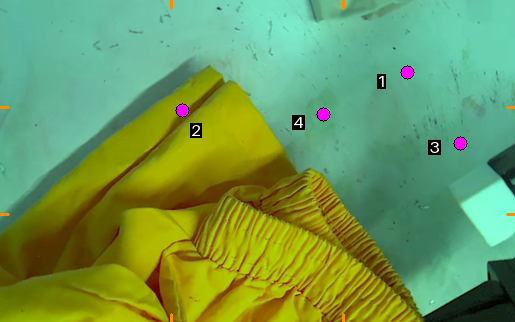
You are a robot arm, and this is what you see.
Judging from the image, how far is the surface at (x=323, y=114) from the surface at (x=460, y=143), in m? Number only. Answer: 0.145
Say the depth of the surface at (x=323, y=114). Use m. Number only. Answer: 0.346
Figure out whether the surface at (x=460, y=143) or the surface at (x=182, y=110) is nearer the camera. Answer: surface at (x=182, y=110)
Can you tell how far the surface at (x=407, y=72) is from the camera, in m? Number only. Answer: 0.386
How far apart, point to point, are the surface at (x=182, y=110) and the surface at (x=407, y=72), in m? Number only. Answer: 0.222
